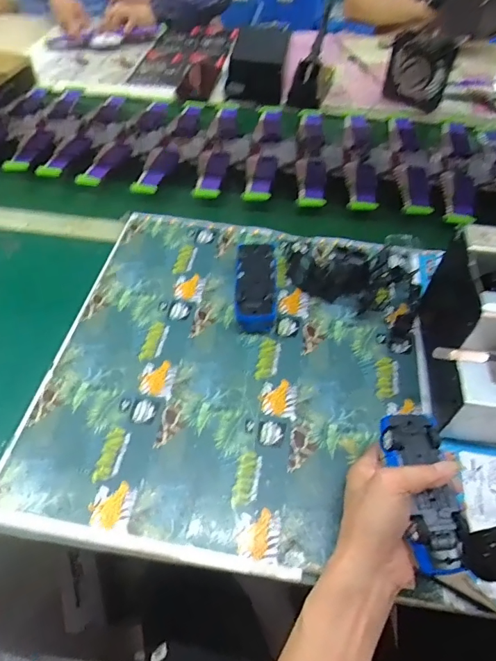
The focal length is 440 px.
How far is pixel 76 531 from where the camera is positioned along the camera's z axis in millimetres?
405

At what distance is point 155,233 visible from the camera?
2.173ft

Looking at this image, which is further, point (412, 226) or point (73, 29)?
point (73, 29)

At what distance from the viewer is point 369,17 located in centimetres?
124.3

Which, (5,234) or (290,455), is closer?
(290,455)

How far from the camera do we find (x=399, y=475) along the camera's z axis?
1.169 ft

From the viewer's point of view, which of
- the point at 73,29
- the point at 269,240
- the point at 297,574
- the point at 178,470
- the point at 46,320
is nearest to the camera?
the point at 297,574

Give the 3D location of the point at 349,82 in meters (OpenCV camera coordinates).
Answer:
(0.238, -0.579, 1.021)

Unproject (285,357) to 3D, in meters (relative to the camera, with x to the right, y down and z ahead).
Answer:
(0.045, 0.033, 0.529)

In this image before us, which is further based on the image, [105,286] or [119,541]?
[105,286]

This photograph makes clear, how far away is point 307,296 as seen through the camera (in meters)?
0.592

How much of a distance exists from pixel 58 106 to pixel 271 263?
0.615 m

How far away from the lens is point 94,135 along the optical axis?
31.65 inches

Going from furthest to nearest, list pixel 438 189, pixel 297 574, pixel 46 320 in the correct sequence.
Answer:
pixel 438 189, pixel 46 320, pixel 297 574

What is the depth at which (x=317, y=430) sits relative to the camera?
0.470 meters

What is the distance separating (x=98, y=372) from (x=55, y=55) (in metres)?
0.969

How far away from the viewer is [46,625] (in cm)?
76.2

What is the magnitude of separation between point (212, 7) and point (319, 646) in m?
1.462

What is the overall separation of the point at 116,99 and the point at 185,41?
0.416 metres

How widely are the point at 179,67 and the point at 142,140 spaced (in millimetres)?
366

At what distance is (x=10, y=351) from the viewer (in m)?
0.531

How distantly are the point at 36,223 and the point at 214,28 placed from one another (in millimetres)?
884

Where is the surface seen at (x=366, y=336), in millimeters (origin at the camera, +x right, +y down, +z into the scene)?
(151, 8, 556)
